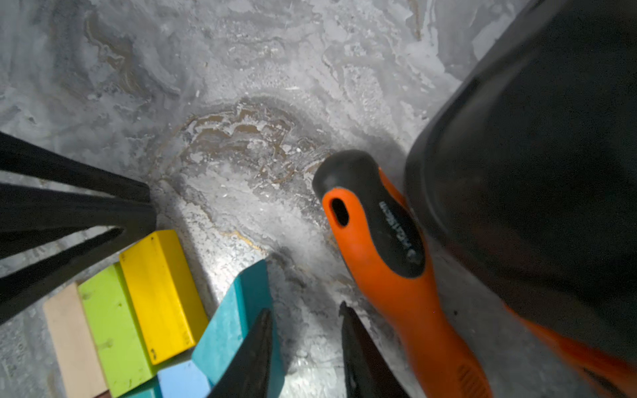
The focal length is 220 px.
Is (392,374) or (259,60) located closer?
(392,374)

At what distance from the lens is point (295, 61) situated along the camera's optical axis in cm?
12.4

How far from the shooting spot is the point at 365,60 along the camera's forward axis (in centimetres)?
11.7

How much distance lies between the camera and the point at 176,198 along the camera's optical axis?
0.435ft

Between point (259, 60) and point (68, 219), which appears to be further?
point (259, 60)

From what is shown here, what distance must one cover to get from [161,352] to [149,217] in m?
0.066

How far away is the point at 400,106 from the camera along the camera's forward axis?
11.2cm

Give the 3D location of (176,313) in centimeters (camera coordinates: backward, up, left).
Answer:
(-11.3, -5.7, 6.7)

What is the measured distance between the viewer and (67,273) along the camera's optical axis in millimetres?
100

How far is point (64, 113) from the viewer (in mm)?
155

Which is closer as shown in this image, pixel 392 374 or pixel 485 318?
pixel 392 374

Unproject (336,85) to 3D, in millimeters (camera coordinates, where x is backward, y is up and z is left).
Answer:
(-119, 54, -15)

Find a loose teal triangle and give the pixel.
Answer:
(234, 320)

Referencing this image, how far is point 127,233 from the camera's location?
0.380 feet

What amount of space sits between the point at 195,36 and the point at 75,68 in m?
0.095

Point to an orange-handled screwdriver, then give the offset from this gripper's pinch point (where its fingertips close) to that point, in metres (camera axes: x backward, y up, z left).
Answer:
[379, 248], offset (0.017, 0.033, -0.024)

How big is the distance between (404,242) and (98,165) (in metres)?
0.187

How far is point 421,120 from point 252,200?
9.5cm

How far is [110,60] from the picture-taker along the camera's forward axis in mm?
150
